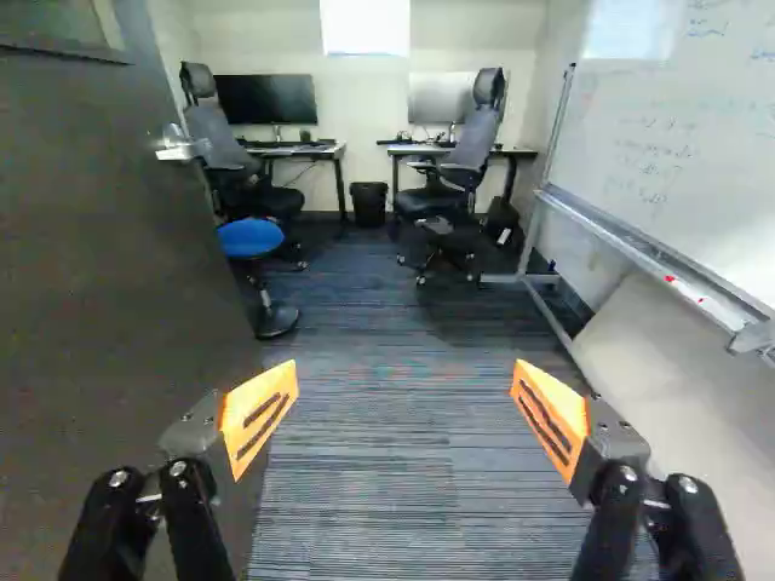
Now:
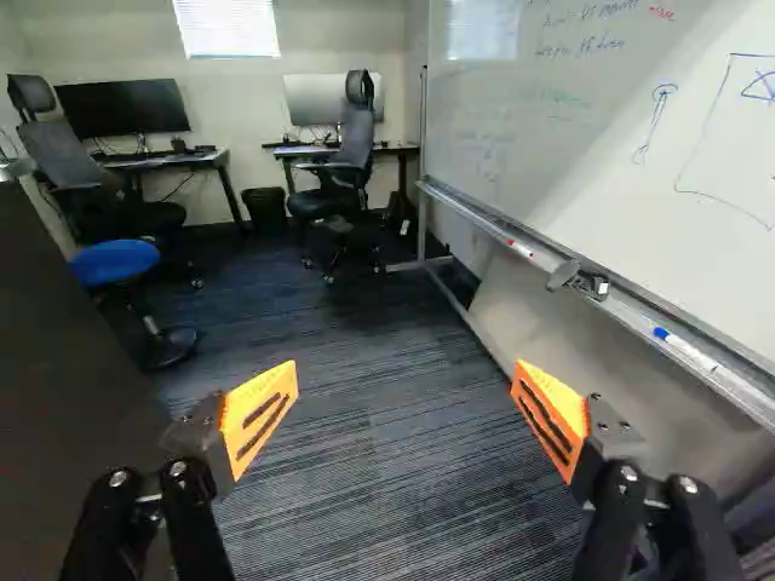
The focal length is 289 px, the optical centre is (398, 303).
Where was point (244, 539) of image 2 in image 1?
[316, 526]
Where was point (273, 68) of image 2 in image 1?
[399, 66]
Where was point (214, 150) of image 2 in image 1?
[334, 144]
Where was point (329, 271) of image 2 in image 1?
[422, 272]
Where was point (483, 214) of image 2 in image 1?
[628, 238]
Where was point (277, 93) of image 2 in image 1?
[400, 91]
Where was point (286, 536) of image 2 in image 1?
[354, 538]
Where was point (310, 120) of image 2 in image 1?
[426, 119]
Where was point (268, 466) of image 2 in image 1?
[346, 457]
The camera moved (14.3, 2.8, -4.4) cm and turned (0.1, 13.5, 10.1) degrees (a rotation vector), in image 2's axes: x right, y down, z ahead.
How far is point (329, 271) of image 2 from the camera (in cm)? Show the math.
Match in image 1: (422, 272)
Lens distortion: small
Without the rotation = (422, 272) rotated by (-0.1, -13.5, -10.1) degrees = (348, 274)
Disparity in x = 348 − 329 = 19 px
Pixels from centre = 348 − 398 = -50 px
Depth = (focal length × move right − pixels from centre × move ahead) ÷ disparity = (289 × 14.3 − (-50) × (-4.4)) ÷ 19 = (4132.7 − 220) ÷ 19 = 3912.7 ÷ 19 = 205.9 cm
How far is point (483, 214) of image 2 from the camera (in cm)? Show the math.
Match in image 1: (628, 238)
Lens distortion: small
Without the rotation = (628, 238) rotated by (-0.1, -13.5, -10.1) degrees = (521, 218)
Disparity in x = 521 − 483 = 38 px
Pixels from centre = 521 − 398 = 123 px
Depth = (focal length × move right − pixels from centre × move ahead) ÷ disparity = (289 × 14.3 − 123 × (-4.4)) ÷ 38 = (4132.7 − (-541.2)) ÷ 38 = 4673.9 ÷ 38 = 123.0 cm
